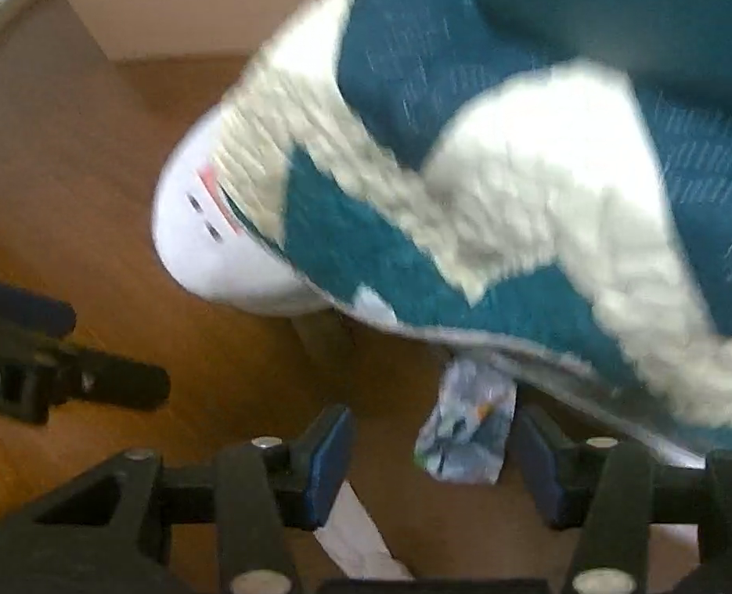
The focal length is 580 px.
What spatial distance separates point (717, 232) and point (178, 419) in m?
0.626

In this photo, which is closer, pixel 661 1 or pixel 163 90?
pixel 661 1

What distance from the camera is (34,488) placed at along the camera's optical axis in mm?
680

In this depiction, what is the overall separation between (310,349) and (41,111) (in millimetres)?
1046

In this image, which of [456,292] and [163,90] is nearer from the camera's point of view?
[456,292]

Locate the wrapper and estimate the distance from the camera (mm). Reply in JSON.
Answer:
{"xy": [466, 427], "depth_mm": 464}

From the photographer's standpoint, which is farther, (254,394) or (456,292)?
(254,394)

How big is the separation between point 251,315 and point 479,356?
1.065ft

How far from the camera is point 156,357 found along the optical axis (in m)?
0.713

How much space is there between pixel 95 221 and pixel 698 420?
91.1cm

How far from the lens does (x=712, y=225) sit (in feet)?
0.524

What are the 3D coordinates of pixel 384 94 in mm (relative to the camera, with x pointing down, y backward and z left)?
(-82, -226, -6)

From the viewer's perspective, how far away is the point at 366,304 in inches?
14.75

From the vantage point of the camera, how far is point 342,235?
1.105 feet

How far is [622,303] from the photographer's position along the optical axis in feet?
0.708

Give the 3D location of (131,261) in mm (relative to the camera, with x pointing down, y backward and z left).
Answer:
(-51, -814, 349)

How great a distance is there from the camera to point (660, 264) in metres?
0.184

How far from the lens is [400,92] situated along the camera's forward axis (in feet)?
0.728
